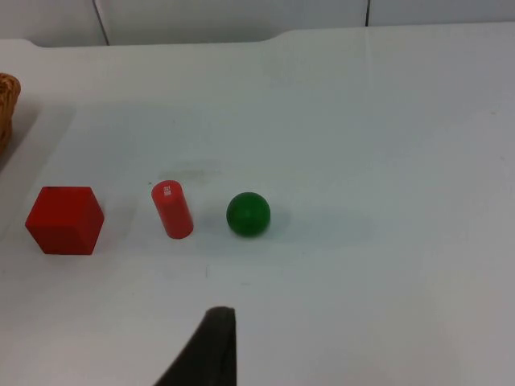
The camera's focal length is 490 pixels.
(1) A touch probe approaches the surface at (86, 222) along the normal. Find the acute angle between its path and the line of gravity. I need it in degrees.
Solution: 89
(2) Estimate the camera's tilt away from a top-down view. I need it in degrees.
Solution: 42
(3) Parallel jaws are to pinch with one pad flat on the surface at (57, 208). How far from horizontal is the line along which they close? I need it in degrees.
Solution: 89
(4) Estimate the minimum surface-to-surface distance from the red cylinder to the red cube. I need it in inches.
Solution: 2.6
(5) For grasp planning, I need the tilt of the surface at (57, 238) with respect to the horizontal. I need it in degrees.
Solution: 90
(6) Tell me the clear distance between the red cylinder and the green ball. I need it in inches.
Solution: 1.4
